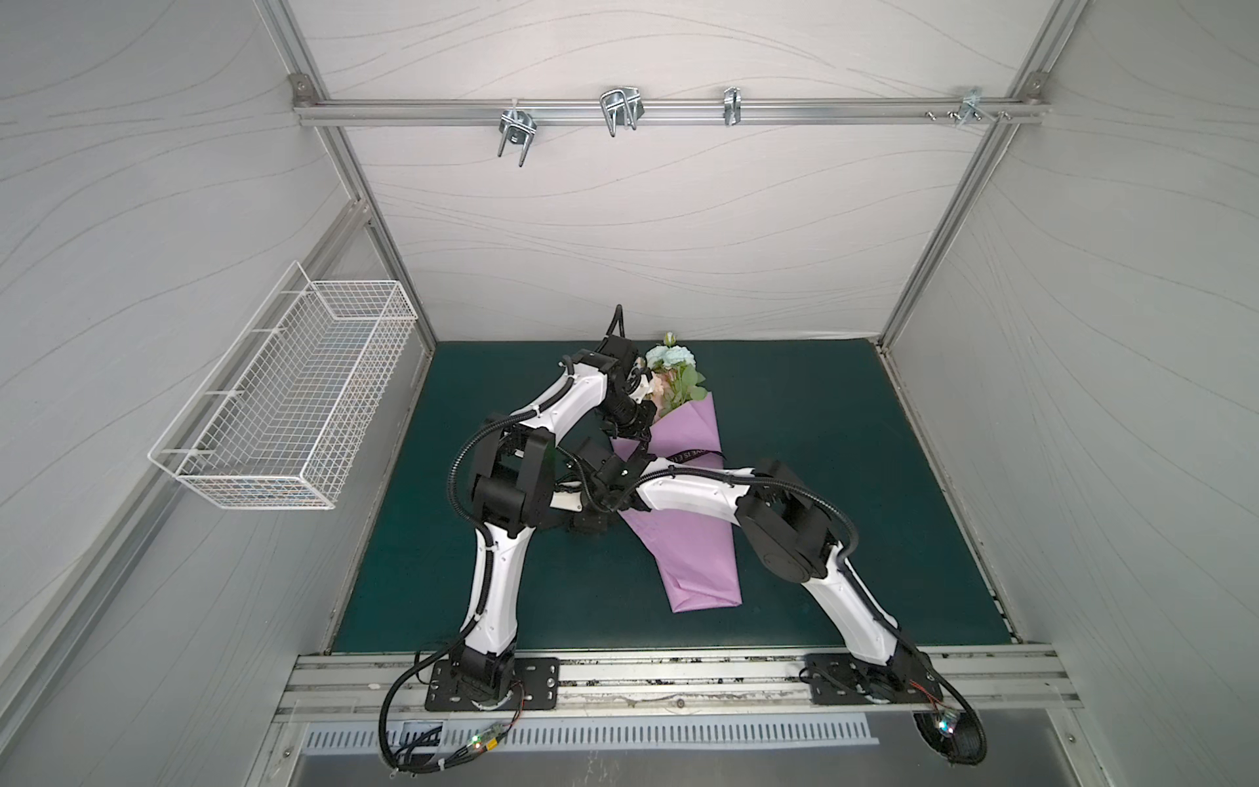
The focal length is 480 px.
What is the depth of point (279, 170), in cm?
76.1
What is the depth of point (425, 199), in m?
0.97
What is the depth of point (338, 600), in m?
0.88
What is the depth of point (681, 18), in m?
0.74
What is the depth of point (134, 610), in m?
0.53
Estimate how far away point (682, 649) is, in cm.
79.9
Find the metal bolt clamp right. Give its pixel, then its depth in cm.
(970, 103), 78.3 cm
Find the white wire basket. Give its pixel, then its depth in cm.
(306, 410), 70.6 cm
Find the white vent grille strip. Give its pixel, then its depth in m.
(519, 736), 0.712 m
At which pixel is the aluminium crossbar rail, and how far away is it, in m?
(311, 112), 0.789 m
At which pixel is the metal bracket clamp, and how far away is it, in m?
(732, 111), 0.801 m
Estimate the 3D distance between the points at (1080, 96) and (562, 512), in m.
1.06
